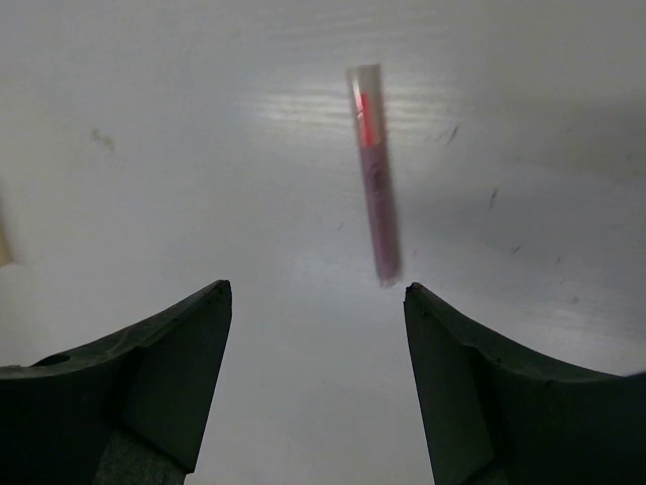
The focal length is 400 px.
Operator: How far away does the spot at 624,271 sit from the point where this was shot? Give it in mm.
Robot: About 179 mm.
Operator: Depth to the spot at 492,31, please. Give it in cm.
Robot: It's roughly 17.0 cm from the lens.
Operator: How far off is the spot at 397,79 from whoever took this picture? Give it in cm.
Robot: 19.3 cm or so.
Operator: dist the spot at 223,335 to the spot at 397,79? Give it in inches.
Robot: Roughly 5.6 in.
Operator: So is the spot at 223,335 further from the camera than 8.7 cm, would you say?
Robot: Yes
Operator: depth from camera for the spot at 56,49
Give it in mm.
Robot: 290 mm or so.
